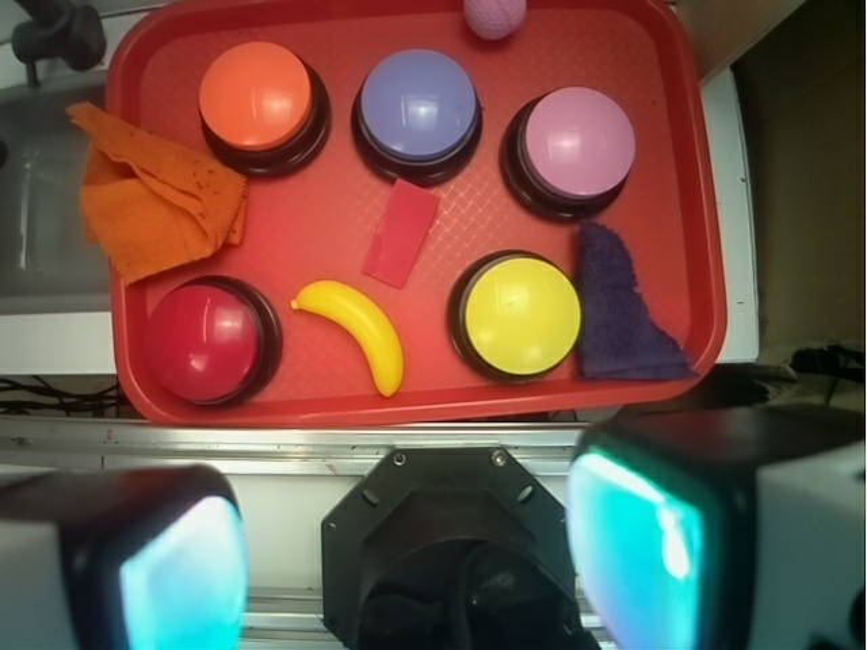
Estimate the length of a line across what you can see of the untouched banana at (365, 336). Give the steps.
Real size ≈ 8.3 cm
Endpoints: (310, 283), (403, 373)
Size in the image = sqrt((403 - 310)^2 + (373 - 283)^2) = 129 px
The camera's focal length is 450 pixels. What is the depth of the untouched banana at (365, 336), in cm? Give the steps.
Depth = focal length * real size / size in the image = 450 * 8.3 / 129 = 29.0 cm
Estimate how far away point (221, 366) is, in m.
0.268
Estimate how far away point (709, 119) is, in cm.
31.8
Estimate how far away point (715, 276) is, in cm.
29.6
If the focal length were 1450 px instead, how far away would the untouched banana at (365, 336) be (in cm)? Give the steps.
Depth = focal length * real size / size in the image = 1450 * 8.3 / 129 = 93.3 cm
